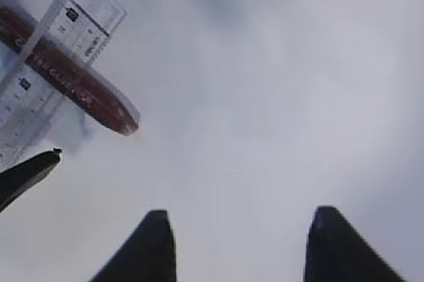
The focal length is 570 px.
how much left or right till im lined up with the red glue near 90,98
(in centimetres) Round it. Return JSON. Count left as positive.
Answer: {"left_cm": 7}
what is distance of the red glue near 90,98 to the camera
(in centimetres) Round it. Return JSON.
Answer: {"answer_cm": 27}
